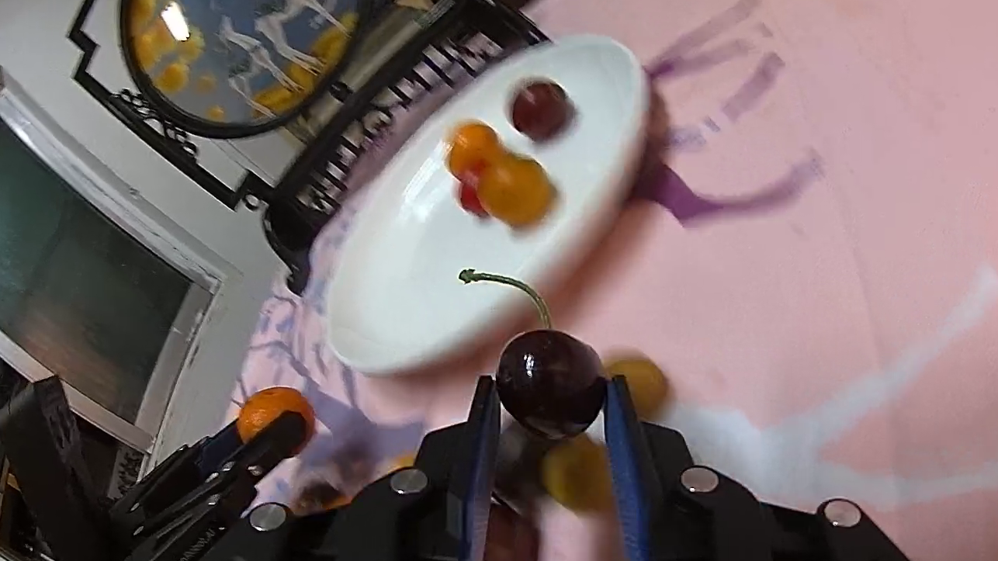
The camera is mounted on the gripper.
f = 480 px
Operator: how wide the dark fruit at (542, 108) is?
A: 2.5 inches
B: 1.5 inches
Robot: B
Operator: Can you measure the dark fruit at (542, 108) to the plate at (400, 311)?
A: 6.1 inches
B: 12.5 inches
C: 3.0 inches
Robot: A
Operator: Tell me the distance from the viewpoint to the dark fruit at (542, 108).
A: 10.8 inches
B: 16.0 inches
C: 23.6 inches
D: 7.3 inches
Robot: A
